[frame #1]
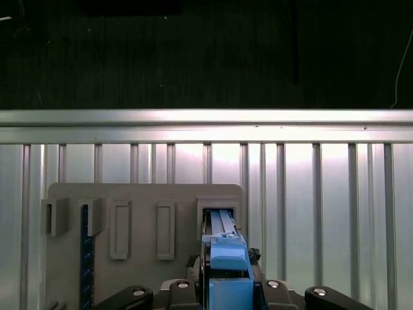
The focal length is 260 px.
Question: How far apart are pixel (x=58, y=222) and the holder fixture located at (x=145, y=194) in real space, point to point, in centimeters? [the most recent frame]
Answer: 8.7 centimeters.

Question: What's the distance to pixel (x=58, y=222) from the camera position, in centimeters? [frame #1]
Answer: 24.9 centimeters.

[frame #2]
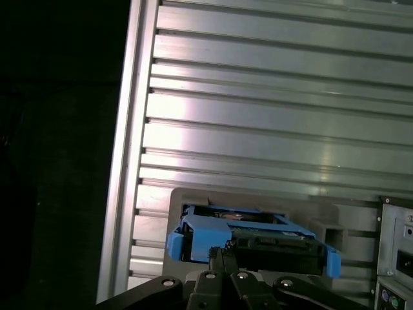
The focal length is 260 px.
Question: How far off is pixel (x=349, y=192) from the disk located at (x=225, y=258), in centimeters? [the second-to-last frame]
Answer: 20.9 centimeters.

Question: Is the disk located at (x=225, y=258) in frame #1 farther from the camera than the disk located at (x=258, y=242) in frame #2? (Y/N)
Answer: N.

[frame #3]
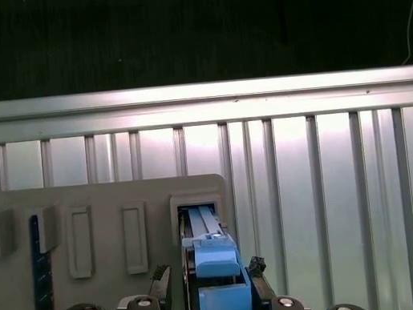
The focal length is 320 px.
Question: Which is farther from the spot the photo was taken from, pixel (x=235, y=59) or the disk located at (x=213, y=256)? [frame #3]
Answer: Pixel (x=235, y=59).

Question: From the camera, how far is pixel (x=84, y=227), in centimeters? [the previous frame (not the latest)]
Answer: 112.3 centimeters.

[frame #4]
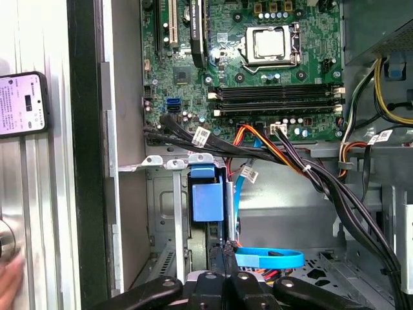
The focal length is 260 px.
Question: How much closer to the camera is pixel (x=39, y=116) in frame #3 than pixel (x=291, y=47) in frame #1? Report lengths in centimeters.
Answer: 83.2 centimeters.

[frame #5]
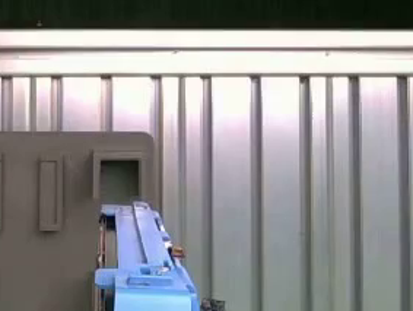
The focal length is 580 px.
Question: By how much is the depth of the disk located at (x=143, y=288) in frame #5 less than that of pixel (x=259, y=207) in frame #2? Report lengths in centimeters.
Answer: 16.4 centimeters.

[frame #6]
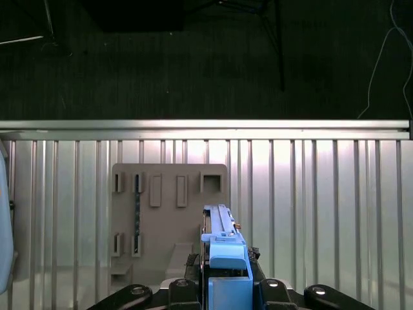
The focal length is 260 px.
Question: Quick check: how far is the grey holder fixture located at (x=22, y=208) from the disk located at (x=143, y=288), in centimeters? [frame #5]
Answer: 32.2 centimeters.

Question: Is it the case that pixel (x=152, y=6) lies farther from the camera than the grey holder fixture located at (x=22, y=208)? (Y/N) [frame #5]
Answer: Y.

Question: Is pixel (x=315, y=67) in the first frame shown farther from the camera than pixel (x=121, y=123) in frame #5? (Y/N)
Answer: Y.

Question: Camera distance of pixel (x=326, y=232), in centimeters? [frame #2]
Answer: 31.3 centimeters.

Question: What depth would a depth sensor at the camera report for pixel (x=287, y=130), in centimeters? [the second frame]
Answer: 33.6 centimeters.

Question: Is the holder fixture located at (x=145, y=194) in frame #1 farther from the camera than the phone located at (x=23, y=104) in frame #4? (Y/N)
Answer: N.

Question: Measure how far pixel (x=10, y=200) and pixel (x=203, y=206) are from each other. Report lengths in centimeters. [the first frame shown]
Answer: 21.1 centimeters.

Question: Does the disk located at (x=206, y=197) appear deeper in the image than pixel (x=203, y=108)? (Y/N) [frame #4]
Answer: N.

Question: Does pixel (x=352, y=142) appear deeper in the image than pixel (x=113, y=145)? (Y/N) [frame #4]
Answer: Y.

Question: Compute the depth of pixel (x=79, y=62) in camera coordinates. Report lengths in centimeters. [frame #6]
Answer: 129.6 centimeters.

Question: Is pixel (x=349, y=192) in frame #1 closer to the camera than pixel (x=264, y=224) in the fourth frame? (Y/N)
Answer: Y.

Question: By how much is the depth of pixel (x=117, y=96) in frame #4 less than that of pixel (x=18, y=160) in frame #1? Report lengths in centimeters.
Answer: 5.0 centimeters.

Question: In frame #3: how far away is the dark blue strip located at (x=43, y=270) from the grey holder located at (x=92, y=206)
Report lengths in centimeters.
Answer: 6.3 centimeters.

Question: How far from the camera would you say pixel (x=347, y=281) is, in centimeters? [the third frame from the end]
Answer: 25.5 centimeters.

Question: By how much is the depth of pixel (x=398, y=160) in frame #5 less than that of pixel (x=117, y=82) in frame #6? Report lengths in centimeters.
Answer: 79.4 centimeters.

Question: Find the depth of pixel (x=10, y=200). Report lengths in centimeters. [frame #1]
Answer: 27.4 centimeters.

